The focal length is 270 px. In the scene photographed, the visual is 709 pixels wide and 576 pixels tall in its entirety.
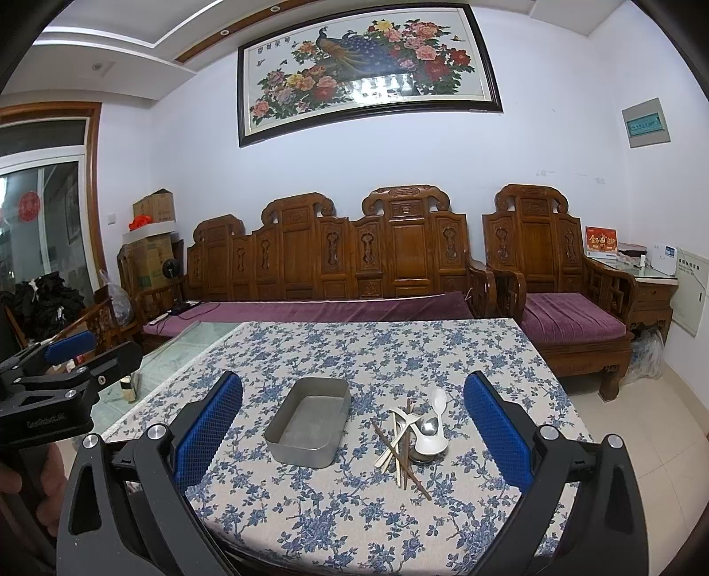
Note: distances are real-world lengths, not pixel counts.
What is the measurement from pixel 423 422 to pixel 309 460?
232 millimetres

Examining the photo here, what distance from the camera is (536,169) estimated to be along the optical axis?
4.149ft

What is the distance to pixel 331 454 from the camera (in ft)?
1.335

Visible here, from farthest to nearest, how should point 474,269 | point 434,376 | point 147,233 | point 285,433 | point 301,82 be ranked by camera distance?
1. point 147,233
2. point 301,82
3. point 474,269
4. point 434,376
5. point 285,433

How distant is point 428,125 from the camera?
1370 millimetres

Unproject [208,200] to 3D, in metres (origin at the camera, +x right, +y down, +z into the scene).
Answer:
(-1.161, -0.794, 1.868)

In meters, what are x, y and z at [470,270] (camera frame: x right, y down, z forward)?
(0.595, -0.143, 1.294)

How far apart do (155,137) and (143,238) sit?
3.935 ft

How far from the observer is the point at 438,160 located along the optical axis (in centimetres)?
142.7

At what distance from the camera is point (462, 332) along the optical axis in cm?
82.0

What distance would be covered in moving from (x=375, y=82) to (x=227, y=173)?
1.255 metres

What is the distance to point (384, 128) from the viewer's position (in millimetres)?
1440

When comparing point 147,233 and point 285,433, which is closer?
point 285,433

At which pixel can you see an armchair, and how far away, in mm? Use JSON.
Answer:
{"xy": [558, 283], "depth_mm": 1309}

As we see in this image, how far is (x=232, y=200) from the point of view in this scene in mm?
1818

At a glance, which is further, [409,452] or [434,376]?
[434,376]

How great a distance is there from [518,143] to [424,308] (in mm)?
1208

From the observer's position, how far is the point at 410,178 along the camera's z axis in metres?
1.502

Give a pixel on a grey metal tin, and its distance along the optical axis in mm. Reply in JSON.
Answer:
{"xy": [308, 426], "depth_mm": 504}
